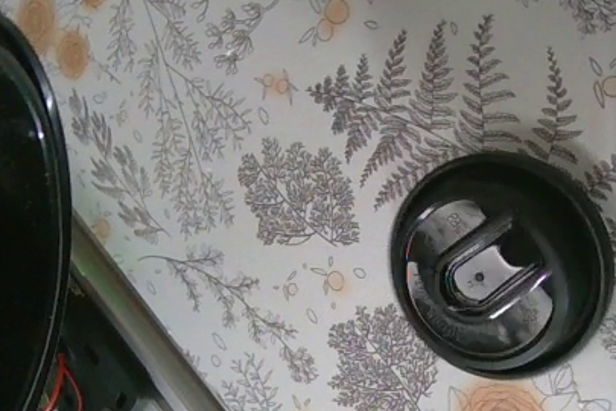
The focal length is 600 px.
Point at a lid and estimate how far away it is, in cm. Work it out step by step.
Pixel: (501, 242)
Opposite edges: (501, 152), (501, 375)
Size in the image = 375 − 152 = 223 px
True size ≈ 8.6 cm
Depth = focal length × true size ÷ size in the image = 600 × 8.6 ÷ 223 = 23.1 cm
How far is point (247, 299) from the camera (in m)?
0.305
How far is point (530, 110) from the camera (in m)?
0.230
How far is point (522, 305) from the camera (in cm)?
22.1
